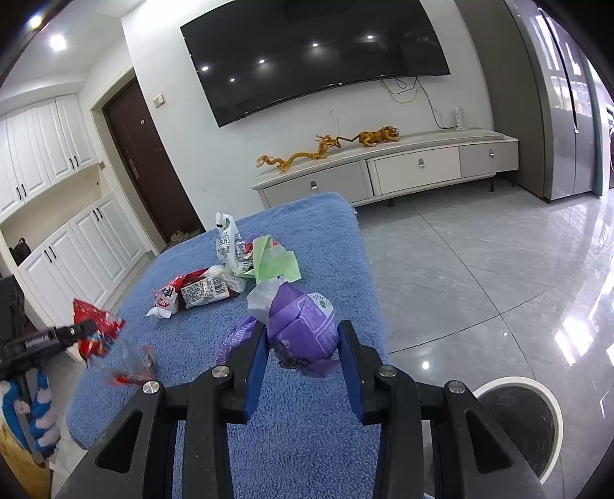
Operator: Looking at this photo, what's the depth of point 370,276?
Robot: 29.6cm from the camera.
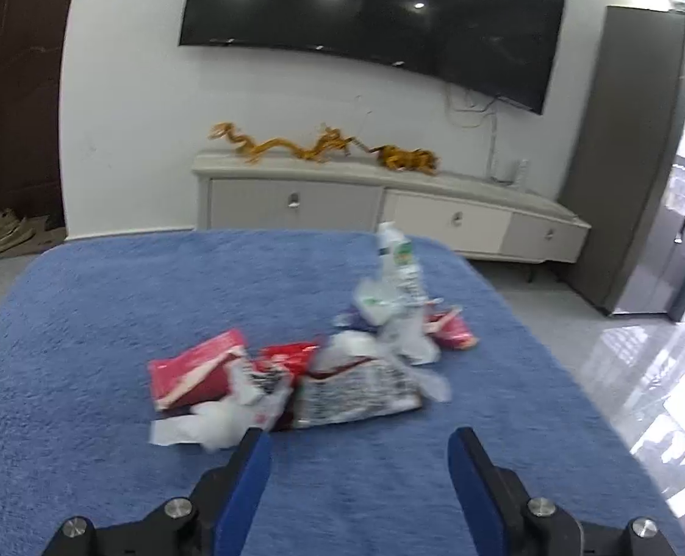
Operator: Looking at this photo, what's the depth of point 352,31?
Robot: 116.4cm from the camera.
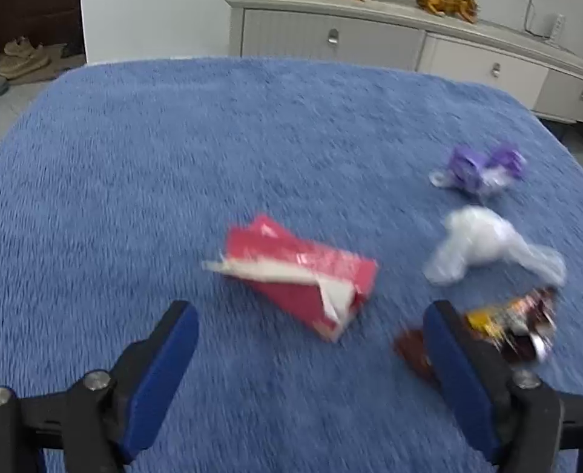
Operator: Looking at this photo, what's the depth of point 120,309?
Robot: 17.2cm from the camera.
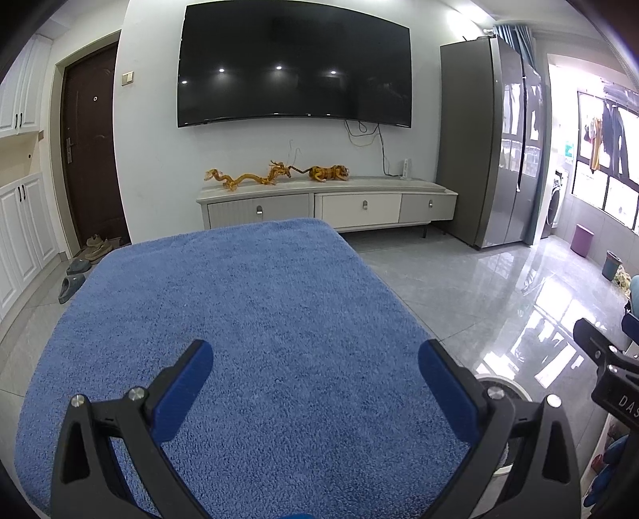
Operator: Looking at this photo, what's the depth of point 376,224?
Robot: 156.7cm from the camera.
